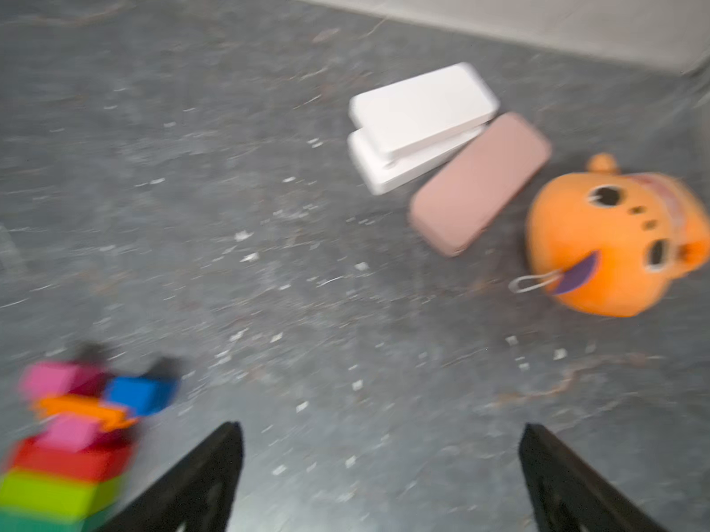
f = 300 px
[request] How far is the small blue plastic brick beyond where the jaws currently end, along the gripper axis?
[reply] That'd be 10.4 cm.
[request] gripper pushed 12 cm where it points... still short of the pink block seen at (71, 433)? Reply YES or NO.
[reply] NO.
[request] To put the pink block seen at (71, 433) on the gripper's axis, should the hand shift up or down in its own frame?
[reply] You'd move down.
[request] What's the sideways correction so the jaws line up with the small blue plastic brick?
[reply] About 19.6 cm left, I think.
